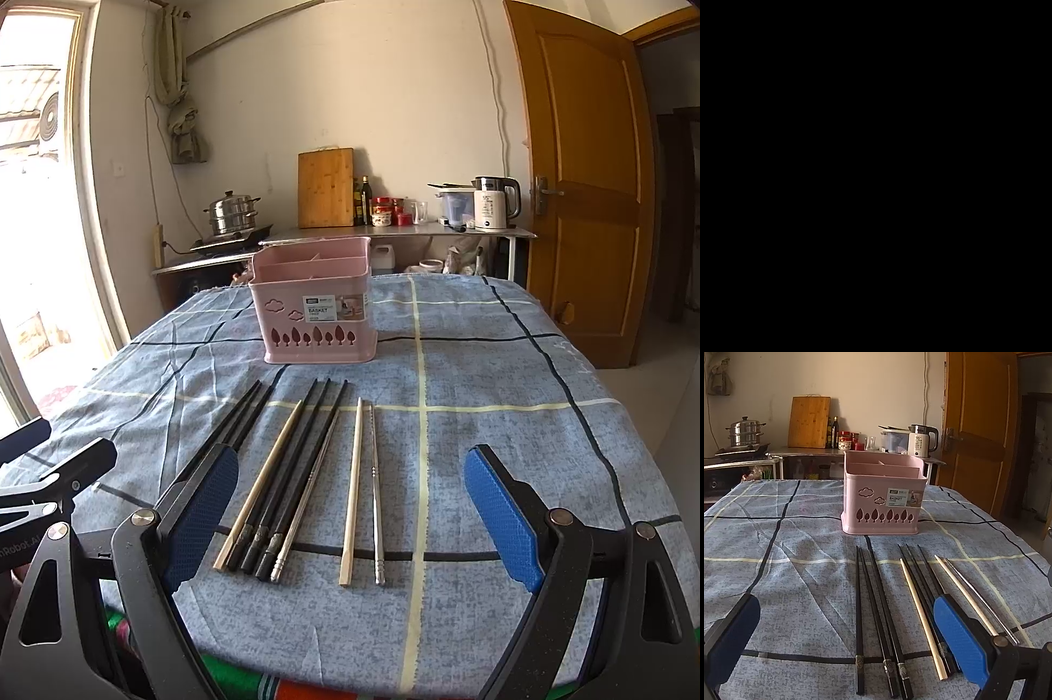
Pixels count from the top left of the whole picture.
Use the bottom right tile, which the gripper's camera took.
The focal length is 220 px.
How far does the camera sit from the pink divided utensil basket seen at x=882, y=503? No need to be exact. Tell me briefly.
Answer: 38 centimeters, roughly.
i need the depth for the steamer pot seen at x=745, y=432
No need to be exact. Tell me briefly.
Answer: It's 119 centimeters away.
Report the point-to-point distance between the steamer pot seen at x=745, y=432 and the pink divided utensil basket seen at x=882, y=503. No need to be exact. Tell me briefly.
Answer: Looks like 136 centimeters.
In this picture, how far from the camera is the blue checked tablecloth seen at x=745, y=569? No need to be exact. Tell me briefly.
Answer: The depth is 25 centimeters.
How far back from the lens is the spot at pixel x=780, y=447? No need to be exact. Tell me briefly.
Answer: 156 centimeters, roughly.
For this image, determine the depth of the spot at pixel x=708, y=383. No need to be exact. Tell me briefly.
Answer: I'd say 101 centimeters.
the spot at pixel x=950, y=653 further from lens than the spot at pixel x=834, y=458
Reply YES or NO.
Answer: NO
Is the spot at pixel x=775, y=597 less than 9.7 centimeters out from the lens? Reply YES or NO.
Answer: NO
